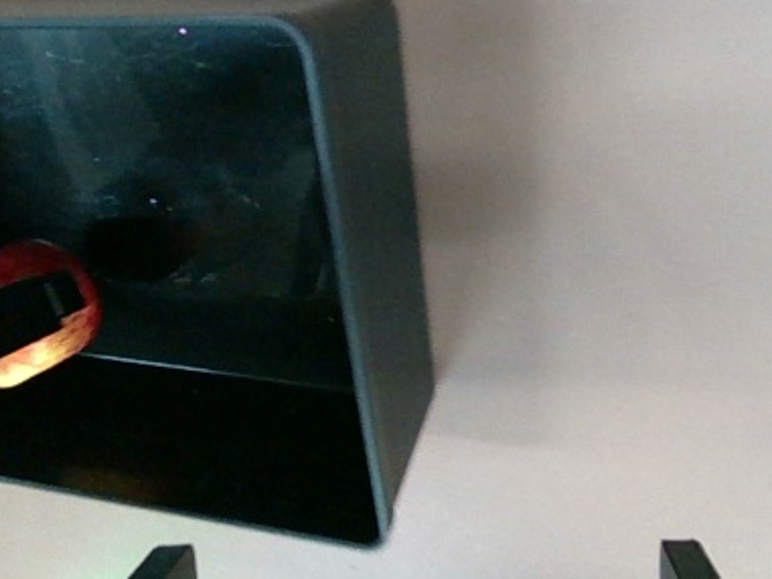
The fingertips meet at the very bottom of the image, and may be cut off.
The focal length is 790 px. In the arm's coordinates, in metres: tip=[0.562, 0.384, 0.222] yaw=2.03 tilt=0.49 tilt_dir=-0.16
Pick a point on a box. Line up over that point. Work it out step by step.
Box: pixel (379, 243)
Going straight down, the gripper lands at: (602, 162)
Gap right in the picture ≈ -0.081 m
Gap up in the picture ≈ -0.019 m
Picture right, in the arm's axes = (cos(yaw), sin(yaw)) = (cos(2.03), sin(2.03)) = (-0.443, 0.896)
Picture up, in the arm's axes = (-sin(yaw), cos(yaw)) = (-0.896, -0.443)
Move = gap right × picture right + gap up × picture up = -0.081 × (-0.443, 0.896) + (-0.019) × (-0.896, -0.443) = (0.053, -0.064) m
New position = tip + move = (0.562, 0.384) + (0.053, -0.064) = (0.615, 0.320) m
Length of the move = √(0.053² + (-0.064)²) = 0.083 m
Lined up already (within 0.02 m)? 0.083 ≥ 0.02, so no
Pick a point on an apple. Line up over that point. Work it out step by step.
Apple: pixel (27, 359)
Going straight down, the gripper lands at: (602, 162)
Gap right in the picture ≈ -0.273 m
Gap up in the picture ≈ -0.101 m
Picture right, in the arm's axes = (cos(yaw), sin(yaw)) = (cos(2.03), sin(2.03)) = (-0.443, 0.896)
Picture up, in the arm's axes = (-sin(yaw), cos(yaw)) = (-0.896, -0.443)
Move = gap right × picture right + gap up × picture up = -0.273 × (-0.443, 0.896) + (-0.101) × (-0.896, -0.443) = (0.211, -0.200) m
New position = tip + move = (0.562, 0.384) + (0.211, -0.200) = (0.773, 0.184) m
Length of the move = √(0.211² + (-0.200)²) = 0.291 m
Lined up already (within 0.02 m)? 0.291 ≥ 0.02, so no
